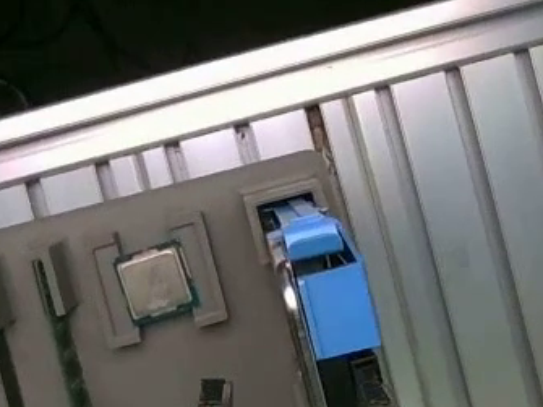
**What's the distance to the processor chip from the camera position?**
approx. 334 mm

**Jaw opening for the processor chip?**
approx. 34 mm

